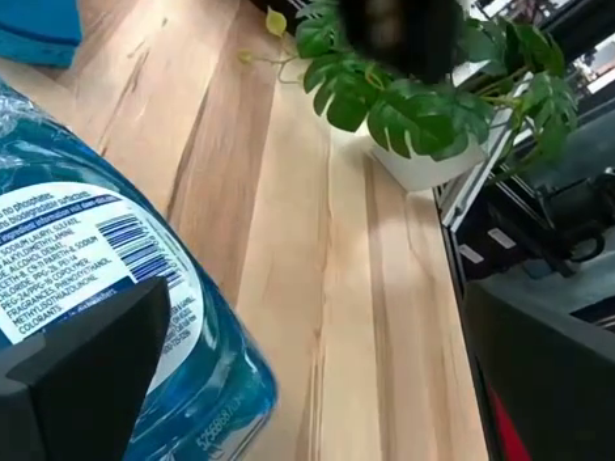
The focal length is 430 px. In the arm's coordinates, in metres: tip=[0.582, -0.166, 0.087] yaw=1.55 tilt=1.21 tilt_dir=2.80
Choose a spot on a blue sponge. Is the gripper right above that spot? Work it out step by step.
Blue sponge: at (15, 22)
Going straight down, the gripper lands at: (255, 344)
Offset right in the image ≈ -0.106 m
Offset up in the image ≈ 0.108 m
Image right, in the arm's axes = (cos(yaw), sin(yaw)) = (cos(1.55), sin(1.55)) = (0.021, 1.000)
Image up, in the arm's axes = (-sin(yaw), cos(yaw)) = (-1.000, 0.021)
Move = offset right × image right + offset up × image up = -0.106 × (0.021, 1.000) + 0.108 × (-1.000, 0.021) = (-0.110, -0.104) m
Goal = tip + move = (0.582, -0.166) + (-0.110, -0.104) = (0.472, -0.270) m
Length of the move = √((-0.110)² + (-0.104)²) = 0.151 m
Lined up (within 0.02 m)? 0.151 ≥ 0.02, so no
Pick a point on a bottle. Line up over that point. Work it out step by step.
Bottle: at (12, 232)
Going straight down, the gripper lands at: (255, 344)
Offset right in the image ≈ -0.070 m
Offset up in the image ≈ 0.009 m
Image right, in the arm's axes = (cos(yaw), sin(yaw)) = (cos(1.55), sin(1.55)) = (0.021, 1.000)
Image up, in the arm's axes = (-sin(yaw), cos(yaw)) = (-1.000, 0.021)
Move = offset right × image right + offset up × image up = -0.070 × (0.021, 1.000) + 0.009 × (-1.000, 0.021) = (-0.010, -0.070) m
Goal = tip + move = (0.582, -0.166) + (-0.010, -0.070) = (0.572, -0.236) m
Length of the move = √((-0.010)² + (-0.070)²) = 0.071 m
Lined up already (within 0.02 m)? 0.071 ≥ 0.02, so no
